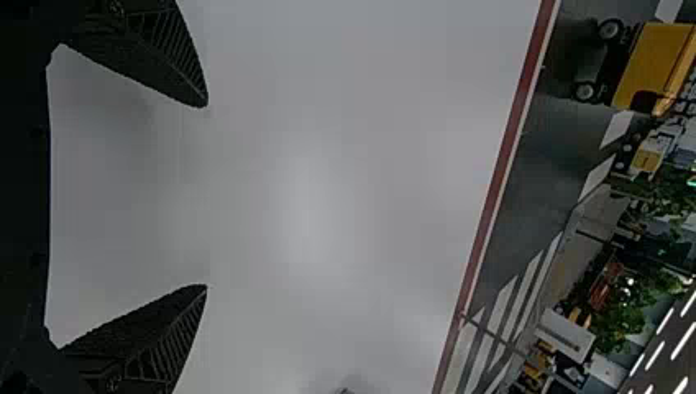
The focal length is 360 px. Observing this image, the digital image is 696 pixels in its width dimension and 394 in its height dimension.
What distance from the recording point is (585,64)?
345.3cm

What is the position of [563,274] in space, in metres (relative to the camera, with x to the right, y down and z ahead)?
(4.219, 1.555, 6.902)

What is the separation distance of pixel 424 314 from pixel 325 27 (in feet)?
1.512

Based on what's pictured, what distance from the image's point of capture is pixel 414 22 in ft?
0.970

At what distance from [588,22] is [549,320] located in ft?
18.011

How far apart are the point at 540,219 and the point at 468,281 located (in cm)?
173.9

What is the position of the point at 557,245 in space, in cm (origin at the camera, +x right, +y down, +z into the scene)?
(339.5, 81.0, 573.3)

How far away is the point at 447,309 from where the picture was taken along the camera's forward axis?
0.630m

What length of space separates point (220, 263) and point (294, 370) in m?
0.179

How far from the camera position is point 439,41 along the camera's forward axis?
32.8 cm

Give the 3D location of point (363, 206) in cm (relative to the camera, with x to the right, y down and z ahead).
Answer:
(1.5, 1.0, 34.5)

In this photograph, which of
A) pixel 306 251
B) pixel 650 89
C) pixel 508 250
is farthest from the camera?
pixel 508 250

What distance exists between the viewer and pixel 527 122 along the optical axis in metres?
2.921

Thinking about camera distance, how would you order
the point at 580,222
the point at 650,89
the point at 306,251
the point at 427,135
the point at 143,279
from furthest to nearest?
1. the point at 580,222
2. the point at 650,89
3. the point at 427,135
4. the point at 306,251
5. the point at 143,279

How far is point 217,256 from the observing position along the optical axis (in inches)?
9.82

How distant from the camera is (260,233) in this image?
26.8 centimetres

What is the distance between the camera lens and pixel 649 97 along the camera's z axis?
9.993 ft

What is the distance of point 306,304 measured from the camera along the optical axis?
13.38 inches

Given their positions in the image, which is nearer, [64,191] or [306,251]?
[64,191]

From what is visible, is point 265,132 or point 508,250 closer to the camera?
point 265,132

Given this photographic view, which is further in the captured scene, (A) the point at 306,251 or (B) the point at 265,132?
(A) the point at 306,251

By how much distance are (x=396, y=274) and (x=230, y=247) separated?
0.809 ft

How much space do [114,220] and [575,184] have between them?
19.817ft
